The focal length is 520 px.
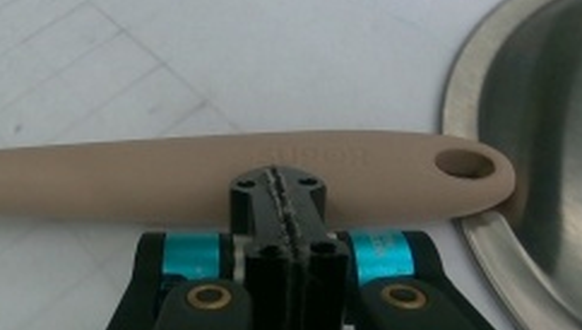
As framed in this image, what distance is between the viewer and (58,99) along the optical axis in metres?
0.139

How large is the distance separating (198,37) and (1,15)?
0.066 m

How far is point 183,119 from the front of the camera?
0.446 feet

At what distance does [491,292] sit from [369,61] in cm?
6.7

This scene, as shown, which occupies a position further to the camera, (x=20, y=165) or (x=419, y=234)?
(x=20, y=165)

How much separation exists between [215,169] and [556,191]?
0.077m

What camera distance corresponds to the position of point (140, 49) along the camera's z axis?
150 millimetres

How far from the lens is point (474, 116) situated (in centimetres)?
13.4

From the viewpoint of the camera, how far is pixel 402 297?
0.068m

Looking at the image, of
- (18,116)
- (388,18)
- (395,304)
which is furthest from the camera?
(388,18)

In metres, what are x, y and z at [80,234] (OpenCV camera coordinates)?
(-0.049, 0.016, 0.117)

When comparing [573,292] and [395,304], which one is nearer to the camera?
[395,304]

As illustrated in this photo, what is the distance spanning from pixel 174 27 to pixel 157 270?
0.331 ft

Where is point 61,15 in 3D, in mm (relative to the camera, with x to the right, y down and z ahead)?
(-72, -47, 158)

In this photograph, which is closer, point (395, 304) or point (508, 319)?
point (395, 304)

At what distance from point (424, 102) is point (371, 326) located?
0.088 metres

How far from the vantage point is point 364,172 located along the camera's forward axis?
0.097m

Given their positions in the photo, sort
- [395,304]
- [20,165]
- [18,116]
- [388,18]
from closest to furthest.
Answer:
[395,304] → [20,165] → [18,116] → [388,18]

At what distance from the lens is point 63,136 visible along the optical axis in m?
0.133

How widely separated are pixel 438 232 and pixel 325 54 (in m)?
0.059

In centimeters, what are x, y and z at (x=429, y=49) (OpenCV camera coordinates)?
(3.7, -3.1, 15.0)

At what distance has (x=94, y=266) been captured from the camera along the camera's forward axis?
0.113m

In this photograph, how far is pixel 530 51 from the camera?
14.6 cm
